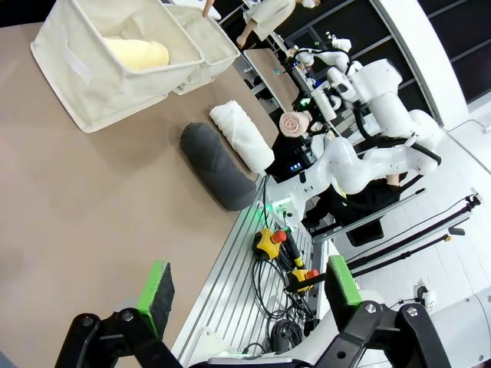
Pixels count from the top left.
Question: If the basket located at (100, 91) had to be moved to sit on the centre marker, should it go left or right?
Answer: right

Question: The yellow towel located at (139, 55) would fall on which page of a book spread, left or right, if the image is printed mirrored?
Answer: right

